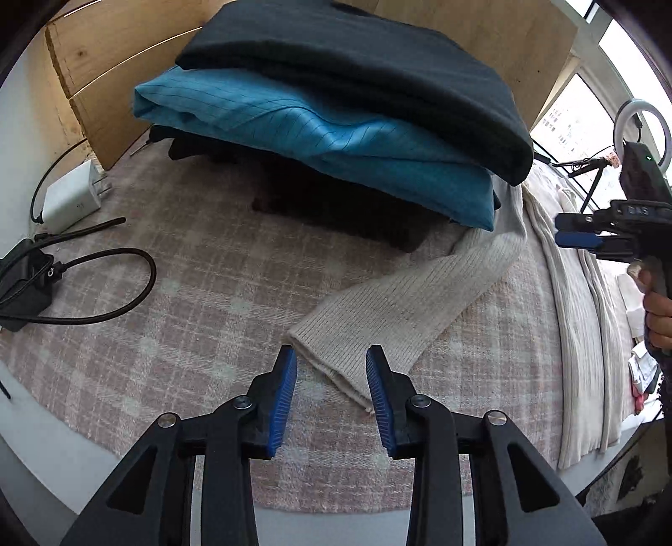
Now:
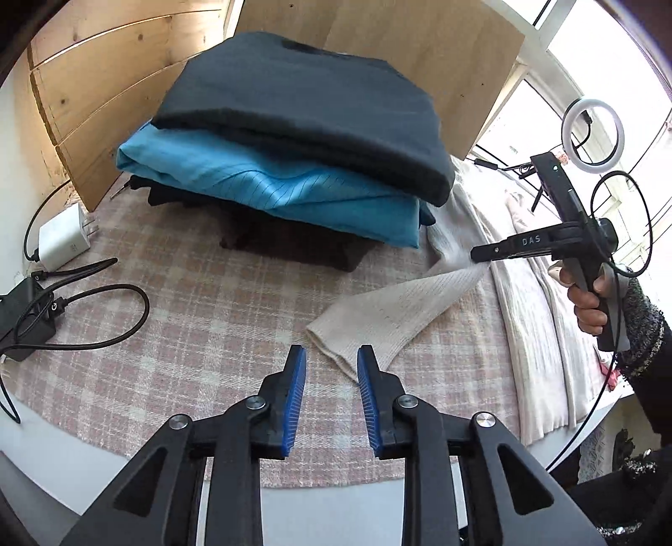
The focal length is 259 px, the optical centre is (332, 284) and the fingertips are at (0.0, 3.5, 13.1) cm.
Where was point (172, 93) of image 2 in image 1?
[202, 32]
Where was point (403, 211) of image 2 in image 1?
[477, 184]
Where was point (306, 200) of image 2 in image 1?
[367, 152]
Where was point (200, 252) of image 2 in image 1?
[227, 214]
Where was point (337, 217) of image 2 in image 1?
[402, 180]
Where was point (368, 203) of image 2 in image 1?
[438, 168]
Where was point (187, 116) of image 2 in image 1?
[217, 50]
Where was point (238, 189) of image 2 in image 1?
[279, 127]
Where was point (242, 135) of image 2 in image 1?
[287, 71]
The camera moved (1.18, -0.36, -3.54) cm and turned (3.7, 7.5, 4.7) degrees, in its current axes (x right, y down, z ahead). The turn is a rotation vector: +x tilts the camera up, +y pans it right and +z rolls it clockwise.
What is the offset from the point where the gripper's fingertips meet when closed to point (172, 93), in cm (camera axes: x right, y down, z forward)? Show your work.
Match in image 1: (202, 32)
Lens distortion: too large to triangulate
Depth ≈ 11.5 cm
Right of the camera ≈ -11.0 cm
Down from the camera ≈ -13.2 cm
Offset = (right, down, depth) - fingertips = (-11.0, -13.2, 11.5) - (0.0, 3.5, 13.1) = (-11.0, -16.7, -1.6) cm
Between the fingers? no
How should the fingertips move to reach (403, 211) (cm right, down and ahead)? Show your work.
Match in image 1: (477, 184)
Lens distortion: too large to triangulate
Depth ≈ 15.6 cm
Right of the camera ≈ 4.6 cm
Down from the camera ≈ -4.6 cm
Offset = (right, down, depth) - fingertips = (4.6, -4.6, 15.6) - (0.0, 3.5, 13.1) = (4.6, -8.1, 2.5) cm
Between the fingers? no
